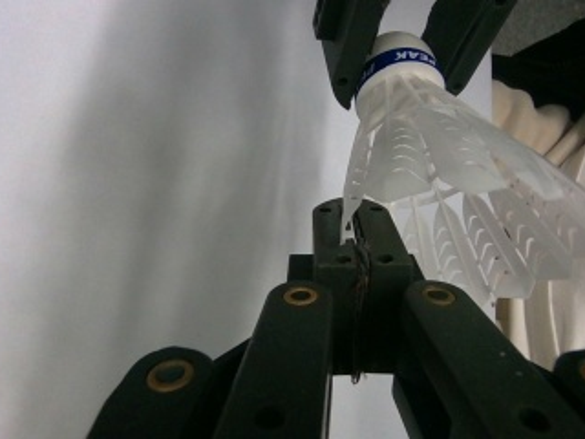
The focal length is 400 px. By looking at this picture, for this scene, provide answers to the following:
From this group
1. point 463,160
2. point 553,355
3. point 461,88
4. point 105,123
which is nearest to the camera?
point 463,160

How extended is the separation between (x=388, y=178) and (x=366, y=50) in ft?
0.15

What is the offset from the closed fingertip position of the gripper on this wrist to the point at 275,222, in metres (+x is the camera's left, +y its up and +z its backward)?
(0.023, 0.006, -0.079)

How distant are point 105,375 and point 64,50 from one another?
156 mm

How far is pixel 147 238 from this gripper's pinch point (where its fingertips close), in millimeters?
105

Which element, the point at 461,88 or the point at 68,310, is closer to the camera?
the point at 461,88

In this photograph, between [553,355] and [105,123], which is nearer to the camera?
[105,123]

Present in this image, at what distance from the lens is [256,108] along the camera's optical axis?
206 mm

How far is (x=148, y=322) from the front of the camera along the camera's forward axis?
6.80 inches

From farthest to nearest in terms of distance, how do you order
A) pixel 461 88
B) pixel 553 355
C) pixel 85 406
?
1. pixel 553 355
2. pixel 85 406
3. pixel 461 88

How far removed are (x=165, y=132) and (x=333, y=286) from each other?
0.472ft

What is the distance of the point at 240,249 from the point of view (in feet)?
0.61

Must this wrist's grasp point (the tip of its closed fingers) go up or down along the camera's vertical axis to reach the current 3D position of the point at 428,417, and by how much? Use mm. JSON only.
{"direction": "down", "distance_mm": 26}

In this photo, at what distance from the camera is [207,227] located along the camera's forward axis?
7.35 inches

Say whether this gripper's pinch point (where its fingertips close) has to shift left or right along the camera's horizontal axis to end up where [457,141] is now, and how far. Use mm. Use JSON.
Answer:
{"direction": "right", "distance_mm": 21}

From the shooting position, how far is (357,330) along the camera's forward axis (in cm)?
8.3

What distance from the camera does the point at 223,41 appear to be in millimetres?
213

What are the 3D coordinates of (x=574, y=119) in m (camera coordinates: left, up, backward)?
(-0.222, 0.078, -0.300)

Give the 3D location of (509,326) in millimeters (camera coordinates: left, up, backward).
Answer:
(-135, -66, -240)

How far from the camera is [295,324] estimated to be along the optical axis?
0.07 meters

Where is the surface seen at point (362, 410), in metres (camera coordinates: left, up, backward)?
(-0.031, -0.085, -0.175)

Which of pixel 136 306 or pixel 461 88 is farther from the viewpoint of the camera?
pixel 136 306

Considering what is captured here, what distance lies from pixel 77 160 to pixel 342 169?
126 millimetres

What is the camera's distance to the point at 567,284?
8.96 inches

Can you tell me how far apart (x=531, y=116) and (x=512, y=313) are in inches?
5.90

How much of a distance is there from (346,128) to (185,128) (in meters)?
0.08

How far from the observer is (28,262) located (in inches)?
6.81
